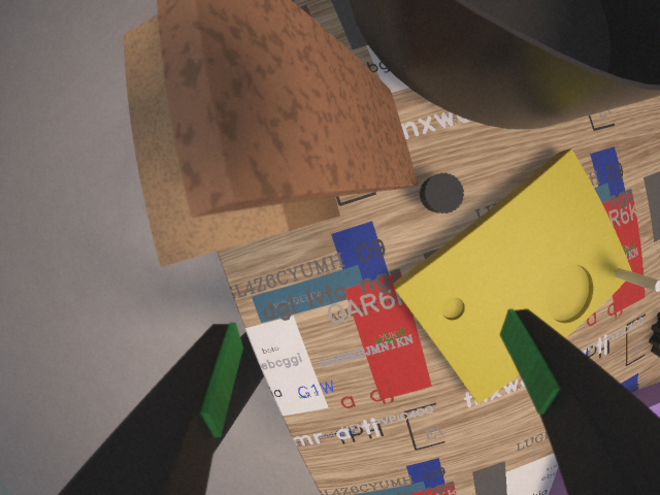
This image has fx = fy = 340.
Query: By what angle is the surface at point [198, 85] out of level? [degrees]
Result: 17
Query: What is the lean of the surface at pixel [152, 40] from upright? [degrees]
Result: 90
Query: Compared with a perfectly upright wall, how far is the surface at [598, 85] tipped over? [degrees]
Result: 2
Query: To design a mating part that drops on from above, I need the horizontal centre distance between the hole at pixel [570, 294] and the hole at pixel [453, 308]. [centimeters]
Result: 8
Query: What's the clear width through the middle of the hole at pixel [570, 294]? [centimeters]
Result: 4
